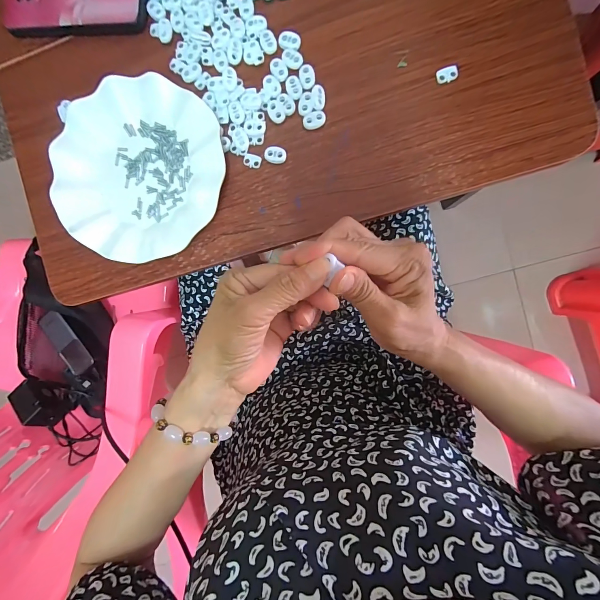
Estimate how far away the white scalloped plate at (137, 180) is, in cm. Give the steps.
Edge pixels: (137, 76), (136, 264)
Real size ≈ 20.1 cm
Apparent size = √((137 - 136)² + (264 - 76)²) = 188 px
Focal length ≈ 310 px
Depth = focal length · real size / apparent size = 310 · 20.1 / 188 = 33.1 cm
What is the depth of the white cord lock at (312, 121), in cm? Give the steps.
Edge pixels: (302, 120), (325, 120)
Real size ≈ 2.4 cm
Apparent size = 325 - 302 = 23 px
Depth = focal length · real size / apparent size = 310 · 2.4 / 23 = 32.3 cm
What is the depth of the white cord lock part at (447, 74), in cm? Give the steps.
Edge pixels: (435, 78), (459, 71)
Real size ≈ 2.4 cm
Apparent size = √((459 - 435)² + (78 - 71)²) = 25 px
Depth = focal length · real size / apparent size = 310 · 2.4 / 25 = 29.8 cm
